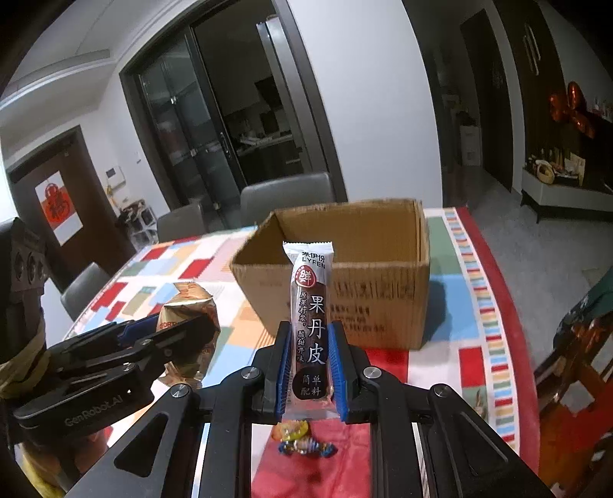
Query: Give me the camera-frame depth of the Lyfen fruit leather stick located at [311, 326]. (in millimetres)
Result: 115 millimetres
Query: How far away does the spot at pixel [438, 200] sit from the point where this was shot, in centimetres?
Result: 123.6 centimetres
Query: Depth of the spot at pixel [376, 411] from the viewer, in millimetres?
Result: 63 millimetres
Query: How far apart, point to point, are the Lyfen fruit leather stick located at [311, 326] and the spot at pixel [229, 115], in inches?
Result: 166.8 inches
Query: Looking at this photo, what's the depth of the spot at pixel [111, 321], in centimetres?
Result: 55.6 centimetres
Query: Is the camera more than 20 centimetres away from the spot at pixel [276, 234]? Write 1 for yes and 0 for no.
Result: 1
